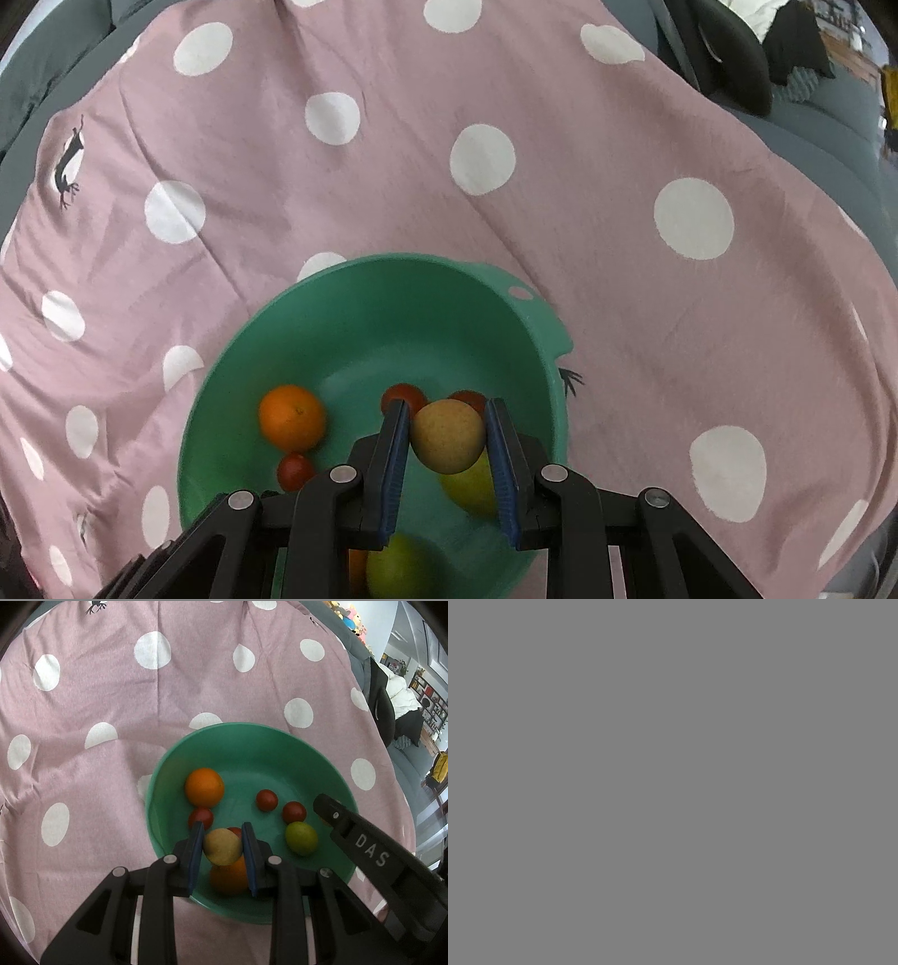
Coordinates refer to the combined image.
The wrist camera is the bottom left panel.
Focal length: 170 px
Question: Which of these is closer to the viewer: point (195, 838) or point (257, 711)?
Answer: Going with point (195, 838).

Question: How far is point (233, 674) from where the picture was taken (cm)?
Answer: Somewhere near 32 cm.

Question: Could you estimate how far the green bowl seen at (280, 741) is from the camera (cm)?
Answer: 21 cm.

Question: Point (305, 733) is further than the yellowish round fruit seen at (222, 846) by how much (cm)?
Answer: 21 cm, approximately.

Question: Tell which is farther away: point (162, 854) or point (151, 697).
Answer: Point (151, 697) sits farther back.

